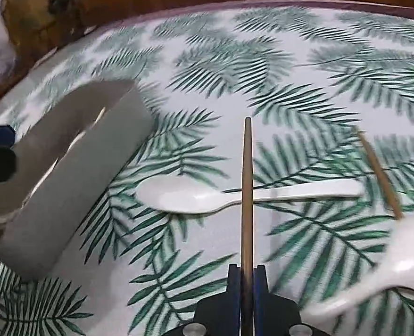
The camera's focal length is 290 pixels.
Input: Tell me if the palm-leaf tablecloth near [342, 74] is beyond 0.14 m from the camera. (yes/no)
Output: yes
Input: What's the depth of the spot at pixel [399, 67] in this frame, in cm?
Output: ~28.2 cm
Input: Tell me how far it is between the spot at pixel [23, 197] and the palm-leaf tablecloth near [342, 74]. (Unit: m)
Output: ~0.385 m
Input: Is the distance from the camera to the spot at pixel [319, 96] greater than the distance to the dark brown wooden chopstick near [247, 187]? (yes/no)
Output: yes
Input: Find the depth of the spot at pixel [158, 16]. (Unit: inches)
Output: ~52.4 in
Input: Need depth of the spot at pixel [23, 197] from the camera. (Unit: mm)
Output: ~285 mm
